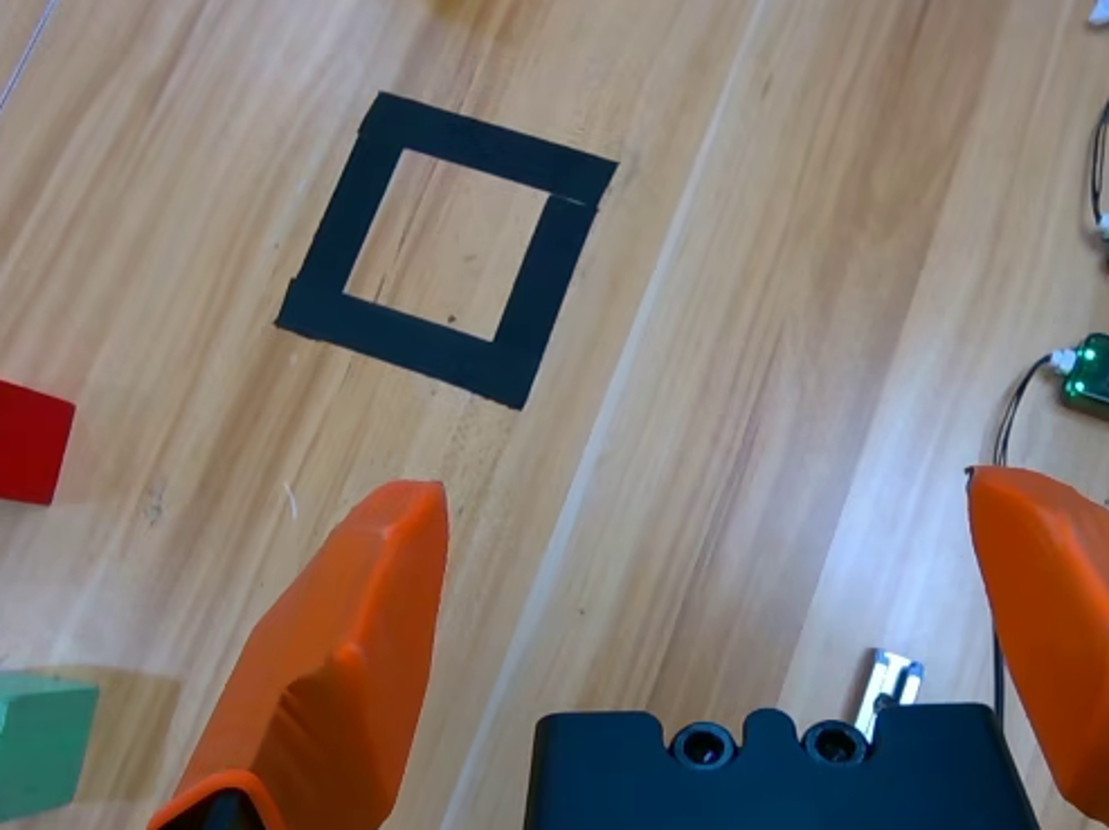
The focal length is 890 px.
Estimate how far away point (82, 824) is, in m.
0.31
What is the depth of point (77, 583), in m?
0.32
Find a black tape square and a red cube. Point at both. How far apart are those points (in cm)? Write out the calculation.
Black tape square: pixel (493, 370), depth ≈ 32.3 cm
Red cube: pixel (5, 432), depth ≈ 30.4 cm
Difference in the image plane ≈ 16.9 cm
Depth difference = 32.3 - 30.4 = 1.9 cm
Total distance = √(difference in the image plane² + depth difference²) = √(16.9² + 1.9²) = 17.0 cm
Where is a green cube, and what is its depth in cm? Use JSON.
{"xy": [14, 729], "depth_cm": 27.7}
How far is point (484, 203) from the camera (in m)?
0.34
